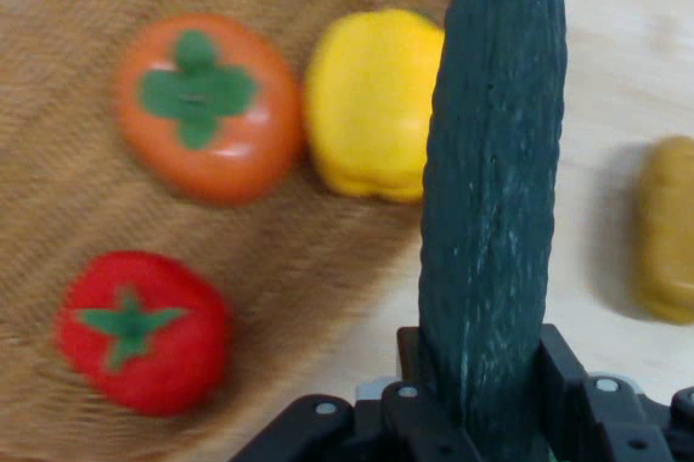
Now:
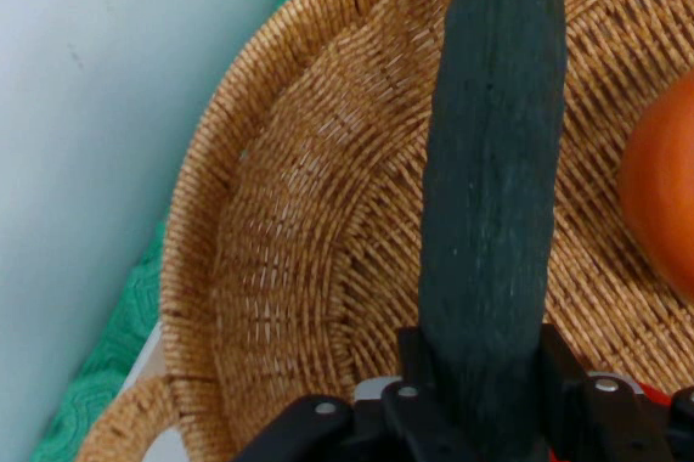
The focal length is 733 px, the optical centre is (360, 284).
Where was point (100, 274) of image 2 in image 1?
out of view
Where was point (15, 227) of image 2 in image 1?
out of view
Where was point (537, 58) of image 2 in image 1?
moved
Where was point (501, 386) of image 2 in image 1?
moved
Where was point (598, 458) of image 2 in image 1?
on the gripper
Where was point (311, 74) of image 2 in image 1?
out of view
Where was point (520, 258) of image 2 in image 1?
moved
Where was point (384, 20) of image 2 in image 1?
out of view
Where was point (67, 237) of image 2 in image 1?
out of view
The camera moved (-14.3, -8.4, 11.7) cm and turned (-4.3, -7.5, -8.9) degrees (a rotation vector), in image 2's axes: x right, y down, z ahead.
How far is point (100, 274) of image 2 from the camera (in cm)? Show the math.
Match in image 1: out of view, so can't triangulate
Depth ≈ 50.4 cm
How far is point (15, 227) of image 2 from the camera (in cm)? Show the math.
Match in image 1: out of view, so can't triangulate
Depth ≈ 41.6 cm
